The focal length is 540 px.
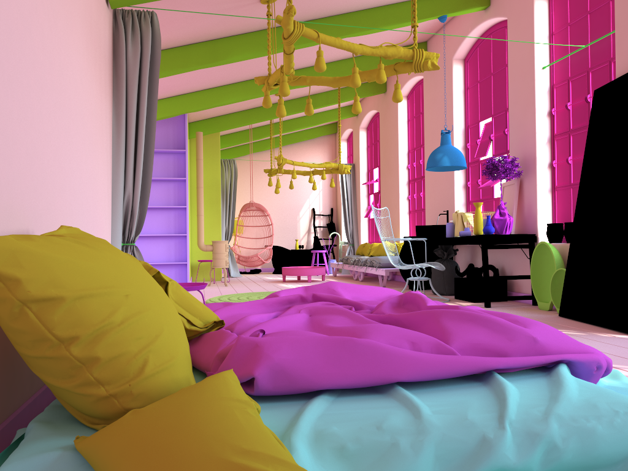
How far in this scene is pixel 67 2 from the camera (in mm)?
2987

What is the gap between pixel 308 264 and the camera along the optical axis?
45.2 feet

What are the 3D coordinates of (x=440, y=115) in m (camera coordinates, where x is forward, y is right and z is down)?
(8.69, 2.01, -2.02)

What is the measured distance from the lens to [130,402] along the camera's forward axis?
149 cm

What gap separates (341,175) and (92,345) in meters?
12.2

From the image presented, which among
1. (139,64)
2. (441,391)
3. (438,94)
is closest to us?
(441,391)

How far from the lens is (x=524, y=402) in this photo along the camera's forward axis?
174 cm

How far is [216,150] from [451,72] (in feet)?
17.0

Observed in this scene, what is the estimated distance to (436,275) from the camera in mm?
7585

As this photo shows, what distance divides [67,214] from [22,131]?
82 centimetres

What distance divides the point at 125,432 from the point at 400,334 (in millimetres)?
1036

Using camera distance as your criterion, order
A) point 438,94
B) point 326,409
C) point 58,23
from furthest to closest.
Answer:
point 438,94, point 58,23, point 326,409

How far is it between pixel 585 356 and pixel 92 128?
3227mm

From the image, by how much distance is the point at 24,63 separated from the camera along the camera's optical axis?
2240 millimetres

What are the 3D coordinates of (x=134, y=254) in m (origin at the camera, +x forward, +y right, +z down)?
(4.57, -1.51, 0.11)

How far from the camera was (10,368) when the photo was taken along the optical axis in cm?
202

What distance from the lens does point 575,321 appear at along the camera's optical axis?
16.1 feet

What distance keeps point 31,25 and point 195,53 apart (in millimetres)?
4235

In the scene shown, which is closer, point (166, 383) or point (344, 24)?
point (166, 383)

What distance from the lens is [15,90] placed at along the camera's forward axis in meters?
2.11

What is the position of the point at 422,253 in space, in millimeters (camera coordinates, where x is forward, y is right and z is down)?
(8333, 1668, 181)

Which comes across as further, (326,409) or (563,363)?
(563,363)

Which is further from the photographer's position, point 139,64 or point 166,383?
point 139,64
